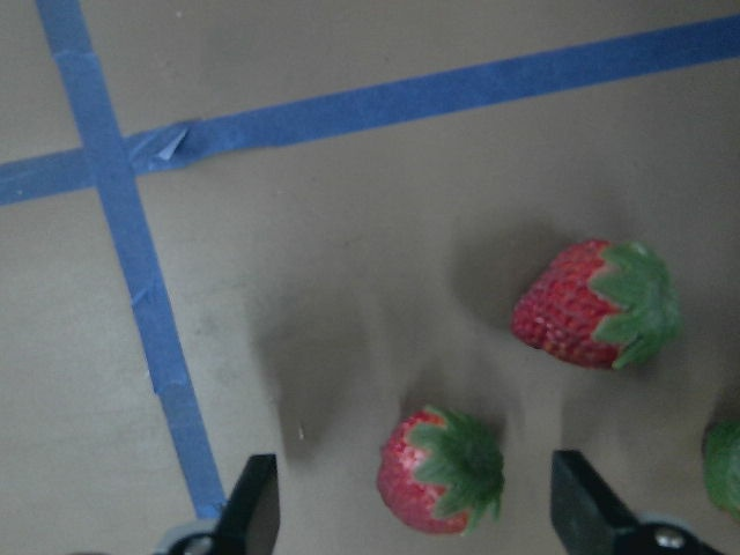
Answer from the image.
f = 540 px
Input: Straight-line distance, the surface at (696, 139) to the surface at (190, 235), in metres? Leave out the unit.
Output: 0.136
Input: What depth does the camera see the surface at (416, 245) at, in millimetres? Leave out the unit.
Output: 145
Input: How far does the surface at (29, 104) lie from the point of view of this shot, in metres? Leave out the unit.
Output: 0.133
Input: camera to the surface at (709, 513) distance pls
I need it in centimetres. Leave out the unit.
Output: 16.8
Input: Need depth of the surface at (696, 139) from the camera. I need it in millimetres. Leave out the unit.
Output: 140
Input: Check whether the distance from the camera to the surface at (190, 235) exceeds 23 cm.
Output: No.
